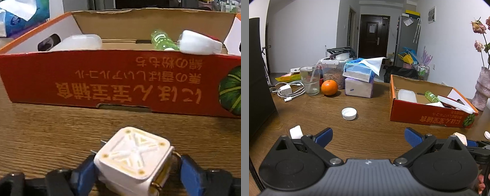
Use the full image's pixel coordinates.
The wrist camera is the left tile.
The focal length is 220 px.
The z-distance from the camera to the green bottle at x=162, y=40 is 32.4 centimeters.
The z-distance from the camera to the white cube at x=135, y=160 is 12.0 centimeters.
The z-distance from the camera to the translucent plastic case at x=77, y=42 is 31.4 centimeters.
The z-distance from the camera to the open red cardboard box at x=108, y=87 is 21.6 centimeters.
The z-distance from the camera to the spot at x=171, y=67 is 18.7 centimeters.
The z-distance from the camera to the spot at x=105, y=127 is 21.1 centimeters.
